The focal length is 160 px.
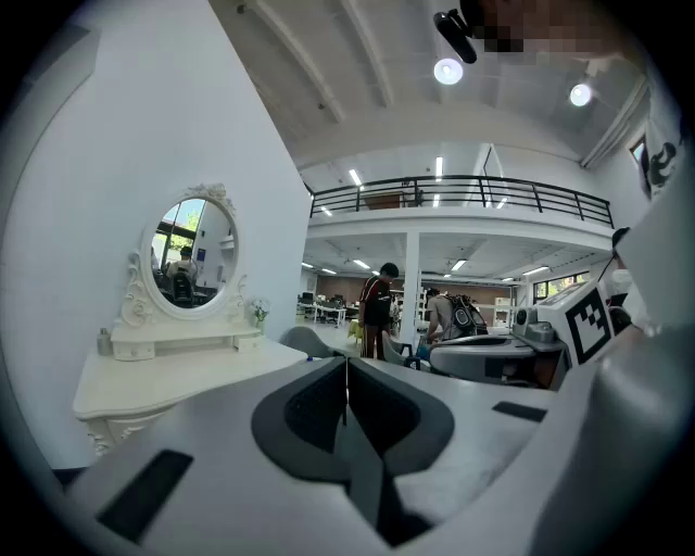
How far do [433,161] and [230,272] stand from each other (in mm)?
5594

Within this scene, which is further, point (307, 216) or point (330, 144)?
point (330, 144)

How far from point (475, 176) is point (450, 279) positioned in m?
3.639

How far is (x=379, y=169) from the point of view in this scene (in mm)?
4611

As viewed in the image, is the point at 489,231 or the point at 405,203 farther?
the point at 405,203

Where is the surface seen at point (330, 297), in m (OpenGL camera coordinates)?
(-0.680, -0.782, -6.562)

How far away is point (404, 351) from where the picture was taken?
183.2 centimetres

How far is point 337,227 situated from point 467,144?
4.183 meters

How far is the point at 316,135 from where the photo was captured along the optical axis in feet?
12.103

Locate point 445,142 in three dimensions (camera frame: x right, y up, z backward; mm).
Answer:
(2596, 3575, -3225)

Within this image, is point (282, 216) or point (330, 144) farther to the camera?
point (330, 144)

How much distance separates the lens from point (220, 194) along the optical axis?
0.710m

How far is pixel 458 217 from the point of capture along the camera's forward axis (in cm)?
262.5

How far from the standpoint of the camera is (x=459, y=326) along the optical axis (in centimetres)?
208.4

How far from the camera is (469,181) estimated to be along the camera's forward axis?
9.522 feet

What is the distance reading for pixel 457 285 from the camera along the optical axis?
5525mm

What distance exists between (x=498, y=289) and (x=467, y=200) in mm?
4516

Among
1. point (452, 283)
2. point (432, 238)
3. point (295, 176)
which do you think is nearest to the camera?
point (295, 176)

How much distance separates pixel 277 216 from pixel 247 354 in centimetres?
99.0

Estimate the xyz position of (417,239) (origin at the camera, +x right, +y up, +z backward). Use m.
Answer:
(1.302, 0.714, -2.877)

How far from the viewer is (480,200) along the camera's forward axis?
104.26 inches

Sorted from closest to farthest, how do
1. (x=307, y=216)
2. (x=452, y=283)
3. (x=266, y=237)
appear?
(x=266, y=237)
(x=307, y=216)
(x=452, y=283)

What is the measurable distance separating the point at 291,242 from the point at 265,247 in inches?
12.21
